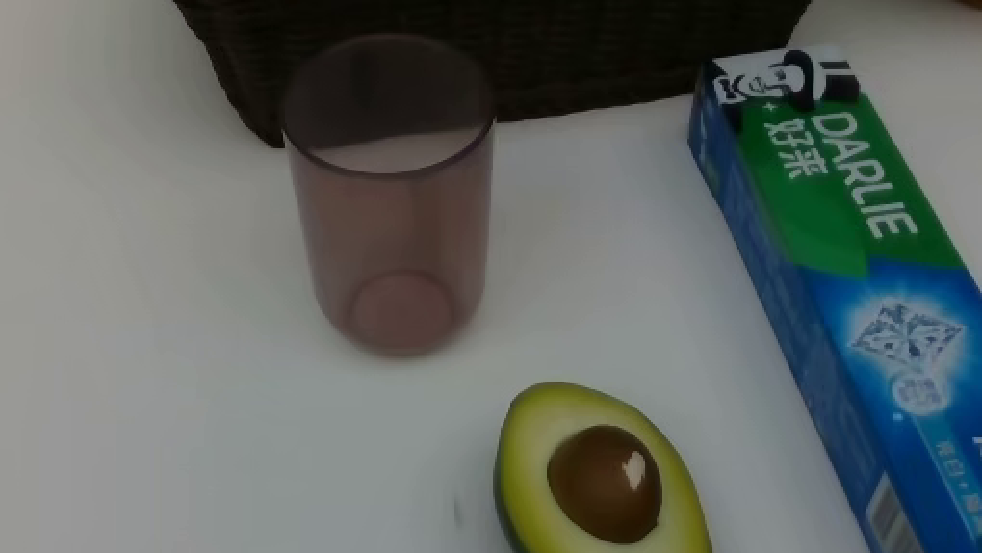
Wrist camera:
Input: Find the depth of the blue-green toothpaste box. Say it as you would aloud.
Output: three hundred sixty-nine millimetres
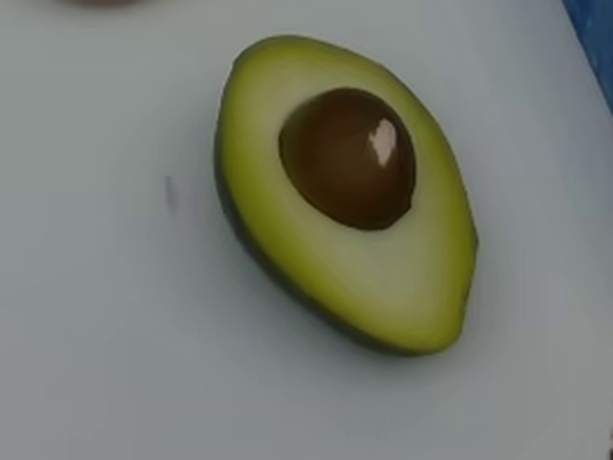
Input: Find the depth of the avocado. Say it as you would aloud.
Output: three hundred forty-six millimetres
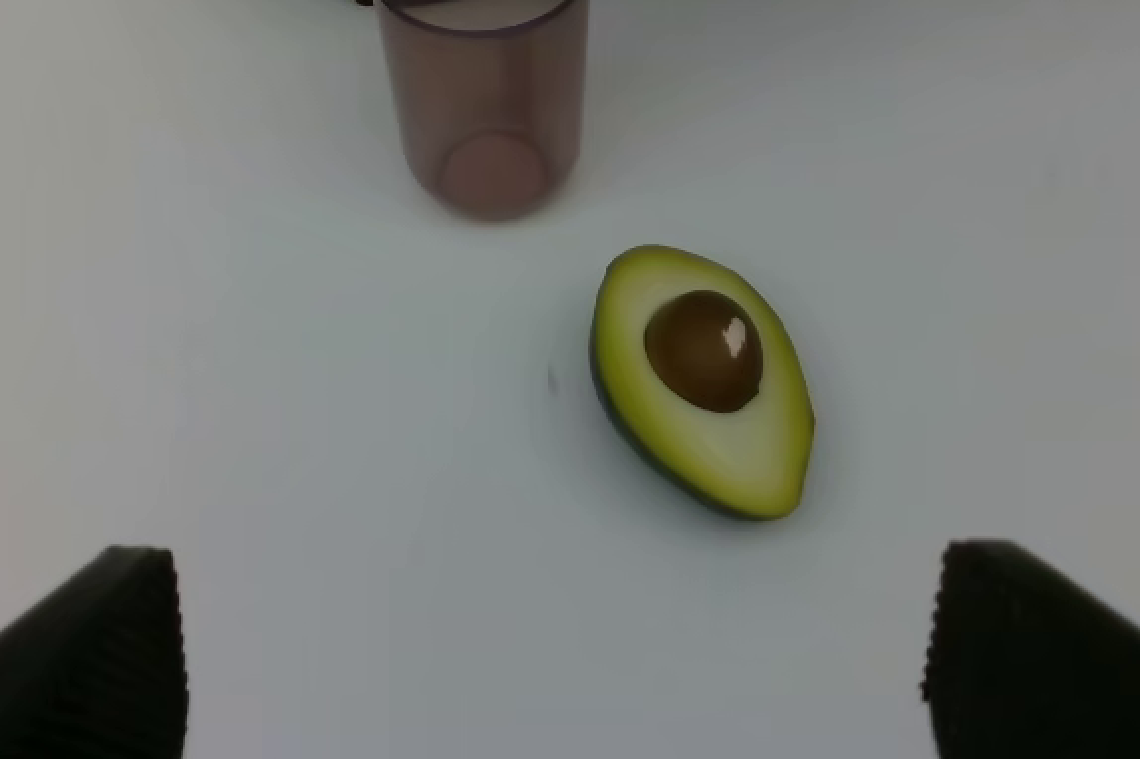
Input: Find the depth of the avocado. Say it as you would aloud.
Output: three hundred fifty-nine millimetres
